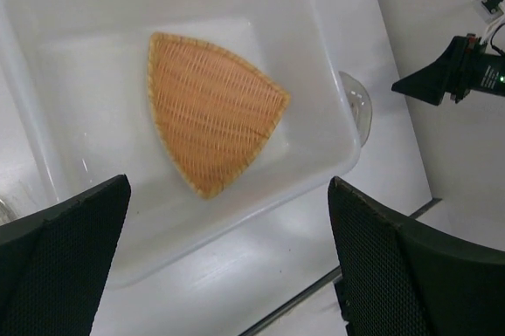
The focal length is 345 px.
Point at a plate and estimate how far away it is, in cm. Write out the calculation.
Position in the image: (214, 108)
Endpoints: (147, 69), (257, 154)
Size in the image = √((257 - 147)² + (154 - 69)²) = 139 px
Real size ≈ 19.1 cm
Depth = focal length × real size / size in the image = 345 × 19.1 / 139 = 47.4 cm
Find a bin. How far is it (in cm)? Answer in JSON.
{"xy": [328, 88], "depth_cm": 49.0}
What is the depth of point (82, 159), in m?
0.418
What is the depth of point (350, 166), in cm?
47.7
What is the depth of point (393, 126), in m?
0.742
